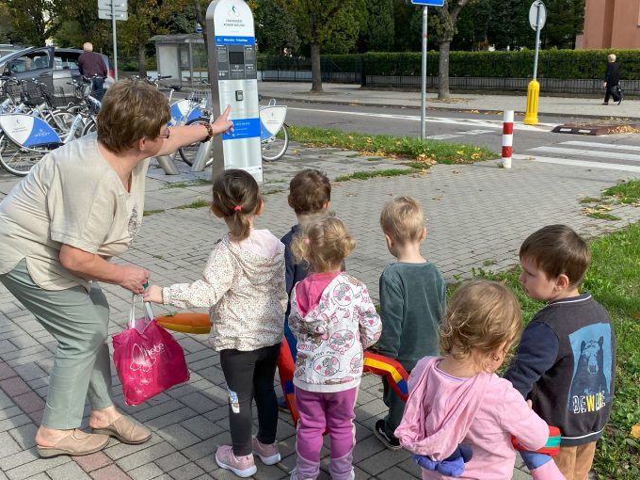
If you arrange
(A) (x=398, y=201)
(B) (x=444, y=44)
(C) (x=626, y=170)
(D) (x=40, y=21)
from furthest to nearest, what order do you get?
(D) (x=40, y=21) > (B) (x=444, y=44) > (C) (x=626, y=170) > (A) (x=398, y=201)

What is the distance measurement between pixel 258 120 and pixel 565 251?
833 centimetres

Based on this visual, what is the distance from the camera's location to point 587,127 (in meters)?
16.1

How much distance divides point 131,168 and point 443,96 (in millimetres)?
25869

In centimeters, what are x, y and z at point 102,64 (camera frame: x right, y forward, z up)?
(-520, 1753, 421)

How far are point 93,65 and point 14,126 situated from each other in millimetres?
6562

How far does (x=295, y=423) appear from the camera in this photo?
134 inches

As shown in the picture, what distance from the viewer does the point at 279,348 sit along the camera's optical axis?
316cm

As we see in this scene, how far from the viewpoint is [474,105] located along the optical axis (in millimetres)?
24928

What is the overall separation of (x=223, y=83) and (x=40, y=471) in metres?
7.21

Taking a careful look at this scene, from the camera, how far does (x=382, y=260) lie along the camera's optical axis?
638 centimetres

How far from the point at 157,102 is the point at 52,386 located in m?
1.38

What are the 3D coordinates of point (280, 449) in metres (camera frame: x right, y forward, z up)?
(-0.19, 3.43, -1.00)

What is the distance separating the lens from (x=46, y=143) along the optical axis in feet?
38.8

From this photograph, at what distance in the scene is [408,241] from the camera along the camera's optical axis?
295 centimetres

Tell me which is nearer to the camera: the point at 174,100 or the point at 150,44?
the point at 174,100

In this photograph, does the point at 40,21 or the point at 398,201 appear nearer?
the point at 398,201

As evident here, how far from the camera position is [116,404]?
13.1ft

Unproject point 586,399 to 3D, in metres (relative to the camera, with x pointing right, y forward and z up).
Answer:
(0.92, 2.40, -0.55)

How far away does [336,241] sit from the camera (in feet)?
8.96

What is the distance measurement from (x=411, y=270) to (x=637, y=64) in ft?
89.8

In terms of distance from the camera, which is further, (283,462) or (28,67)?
(28,67)

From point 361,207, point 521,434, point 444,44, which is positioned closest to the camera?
point 521,434
